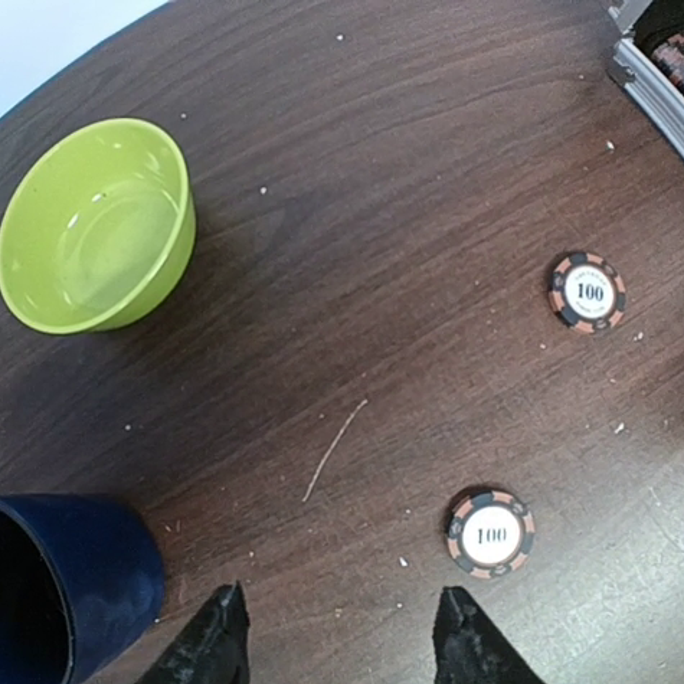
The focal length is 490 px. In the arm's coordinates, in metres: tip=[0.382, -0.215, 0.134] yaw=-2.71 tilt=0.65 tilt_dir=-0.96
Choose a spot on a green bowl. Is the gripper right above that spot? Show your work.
Green bowl: at (97, 234)
Spot straight below the gripper: (375, 534)
Error right in the picture: about -0.152 m
Error up in the picture: about 0.154 m
Picture right, in the arm's axes = (cos(yaw), sin(yaw)) = (cos(-2.71), sin(-2.71)) = (-0.908, -0.418)
Picture up, in the arm's axes = (-sin(yaw), cos(yaw)) = (0.418, -0.908)
Move = error right * picture right + error up * picture up = -0.152 * (-0.908, -0.418) + 0.154 * (0.418, -0.908) = (0.202, -0.076) m
New position = tip + move = (0.382, -0.215) + (0.202, -0.076) = (0.584, -0.291) m
Distance to move = sqrt(0.202^2 + (-0.076)^2) = 0.216 m
Lined up (within 0.02 m)? 0.216 >= 0.02, so no
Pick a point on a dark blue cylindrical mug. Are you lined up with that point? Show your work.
Dark blue cylindrical mug: at (16, 558)
Spot straight below the gripper: (375, 534)
Error right in the picture: about -0.178 m
Error up in the picture: about -0.026 m
Picture right, in the arm's axes = (cos(yaw), sin(yaw)) = (cos(-2.71), sin(-2.71)) = (-0.908, -0.418)
Picture up, in the arm's axes = (-sin(yaw), cos(yaw)) = (0.418, -0.908)
Move = error right * picture right + error up * picture up = -0.178 * (-0.908, -0.418) + (-0.026) * (0.418, -0.908) = (0.151, 0.098) m
New position = tip + move = (0.382, -0.215) + (0.151, 0.098) = (0.533, -0.117) m
Distance to move = sqrt(0.151^2 + 0.098^2) = 0.180 m
Lined up (within 0.02 m)? 0.180 >= 0.02, so no
